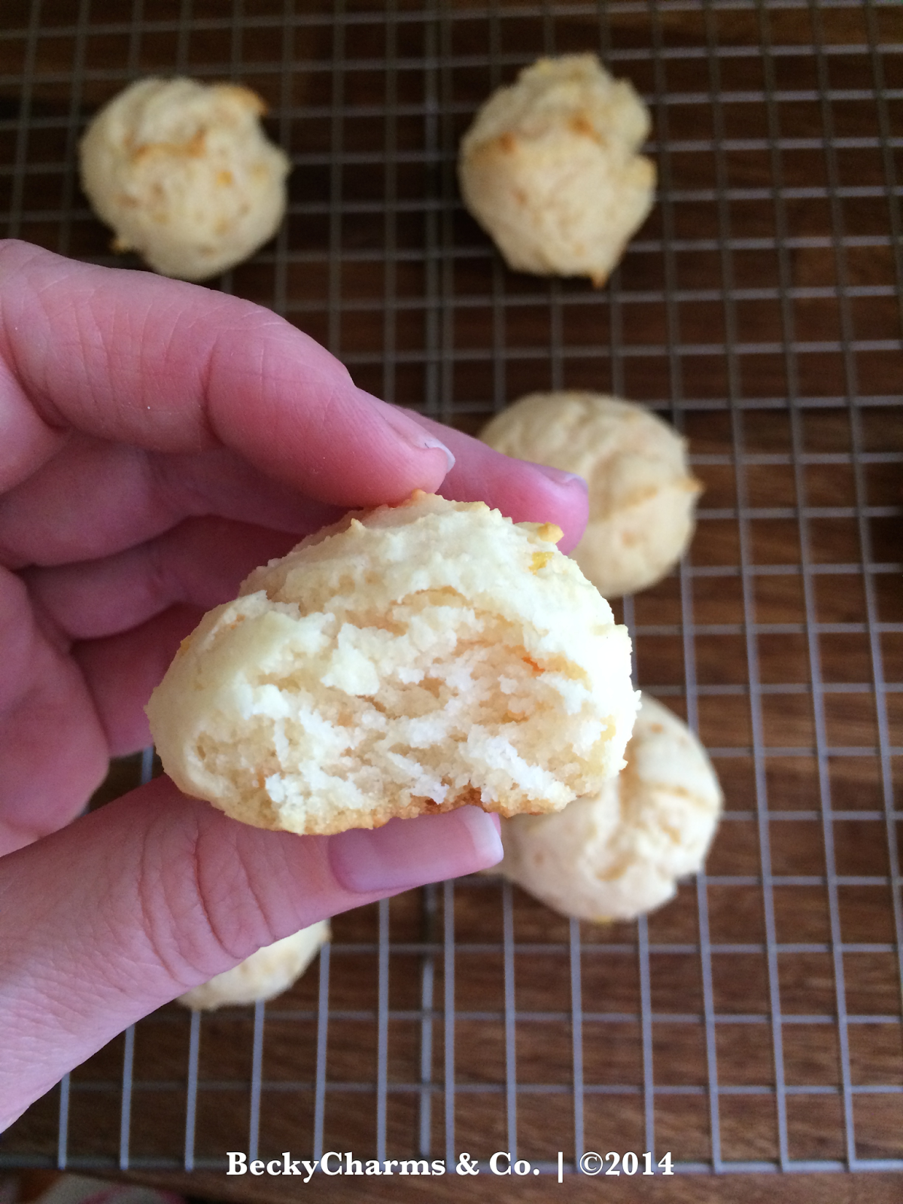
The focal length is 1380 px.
End to end, the scone at (400, 676) spans about 0.043 m.
From the viewpoint of this photo, the scone at (400, 676) is 0.123 m away.
